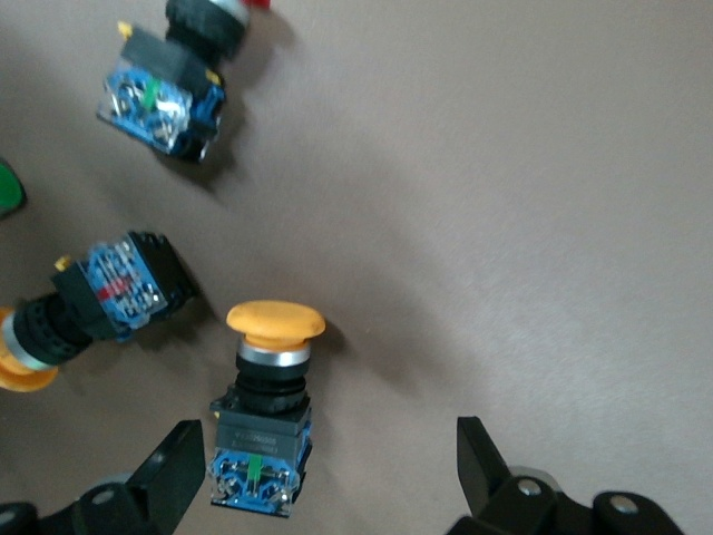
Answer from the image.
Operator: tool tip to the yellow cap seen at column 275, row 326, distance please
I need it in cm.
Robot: Distance from the claw tips to the yellow cap seen at column 275, row 326 is estimated at 4.4 cm.
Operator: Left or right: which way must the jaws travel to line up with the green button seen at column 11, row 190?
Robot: To center on the green button seen at column 11, row 190, the arm must translate left.
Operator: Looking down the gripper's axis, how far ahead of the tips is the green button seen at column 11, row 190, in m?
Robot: The gripper's remaining advance to be level with the green button seen at column 11, row 190 is 0.039 m.
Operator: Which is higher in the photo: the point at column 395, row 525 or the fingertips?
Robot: In the photo, the fingertips appear higher than the point at column 395, row 525.
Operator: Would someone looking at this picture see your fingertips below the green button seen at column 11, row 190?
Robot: Yes.
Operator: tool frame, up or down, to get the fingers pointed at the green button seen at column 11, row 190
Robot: For pointing at the green button seen at column 11, row 190, the required vertical shift in the tool frame is up.
